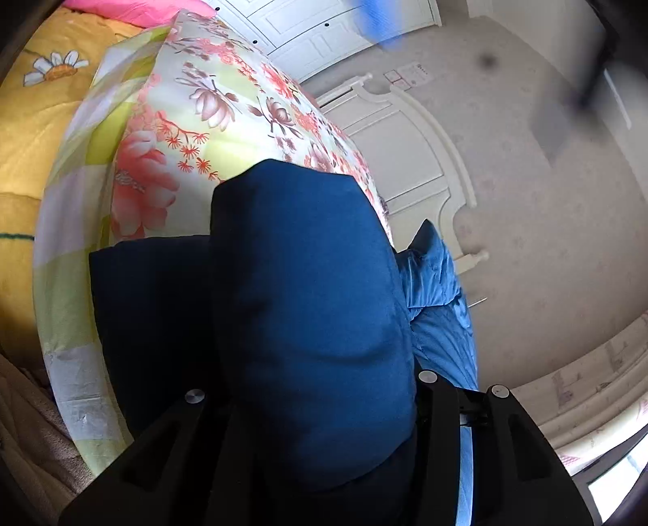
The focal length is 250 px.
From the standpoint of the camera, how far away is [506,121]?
1.06 metres

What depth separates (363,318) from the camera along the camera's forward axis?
74 millimetres

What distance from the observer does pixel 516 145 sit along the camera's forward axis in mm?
1034

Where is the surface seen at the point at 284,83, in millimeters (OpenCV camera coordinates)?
(-67, -297, 317)

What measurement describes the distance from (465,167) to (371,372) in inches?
58.56

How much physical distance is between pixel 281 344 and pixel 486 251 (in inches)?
52.05

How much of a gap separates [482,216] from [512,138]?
1.965ft

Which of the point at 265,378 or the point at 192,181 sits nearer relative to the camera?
the point at 265,378

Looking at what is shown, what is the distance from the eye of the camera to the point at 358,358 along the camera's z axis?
0.225 ft

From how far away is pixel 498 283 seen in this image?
3.481 feet

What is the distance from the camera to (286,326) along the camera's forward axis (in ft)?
0.21

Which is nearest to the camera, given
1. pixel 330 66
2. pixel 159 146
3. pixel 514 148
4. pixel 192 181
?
pixel 159 146

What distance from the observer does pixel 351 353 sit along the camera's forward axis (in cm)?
6.8

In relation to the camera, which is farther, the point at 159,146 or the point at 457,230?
the point at 457,230

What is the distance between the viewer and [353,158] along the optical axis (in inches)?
19.83

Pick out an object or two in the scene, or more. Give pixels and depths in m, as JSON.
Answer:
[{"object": "blue garment", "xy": [316, 304], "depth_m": 0.069}]

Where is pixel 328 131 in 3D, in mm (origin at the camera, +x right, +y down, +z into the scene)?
(5, -247, 407)

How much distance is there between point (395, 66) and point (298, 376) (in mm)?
2171
